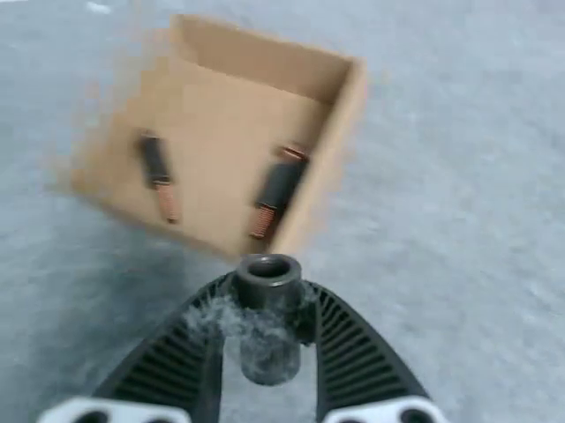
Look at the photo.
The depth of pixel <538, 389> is 0.22m.
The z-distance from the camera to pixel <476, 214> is 0.27m.
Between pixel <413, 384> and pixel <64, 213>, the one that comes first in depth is pixel <413, 384>.
